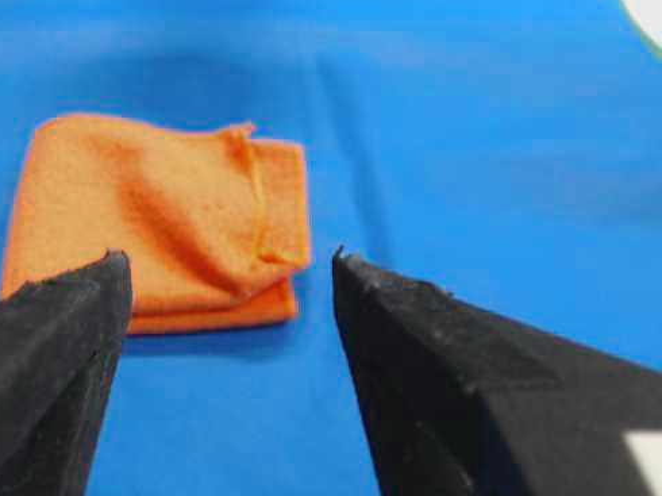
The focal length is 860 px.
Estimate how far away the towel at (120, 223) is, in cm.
44.9
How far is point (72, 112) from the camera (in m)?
0.557
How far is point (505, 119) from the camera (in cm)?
54.9
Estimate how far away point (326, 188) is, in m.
0.496
